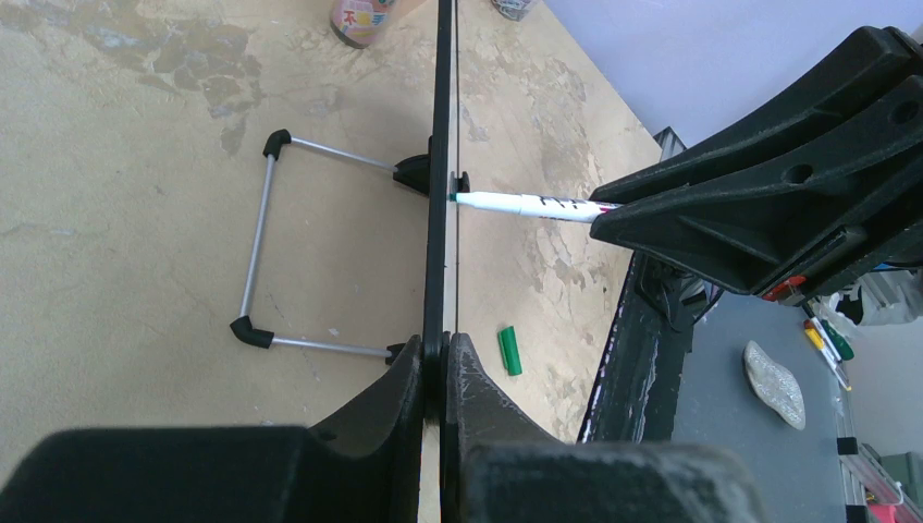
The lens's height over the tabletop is 29.7cm.
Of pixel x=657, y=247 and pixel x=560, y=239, pixel x=657, y=247 is higher.
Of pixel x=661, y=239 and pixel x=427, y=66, pixel x=427, y=66 is lower.
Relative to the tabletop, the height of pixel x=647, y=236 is 19.6cm.
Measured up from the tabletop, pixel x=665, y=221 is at 20.7cm.
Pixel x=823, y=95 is 27.3cm above the tabletop.
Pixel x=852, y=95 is 27.9cm above the tabletop.
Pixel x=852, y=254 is 25.5cm above the tabletop.
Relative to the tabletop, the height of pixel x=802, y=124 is 26.2cm.
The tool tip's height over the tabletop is 17.6cm.
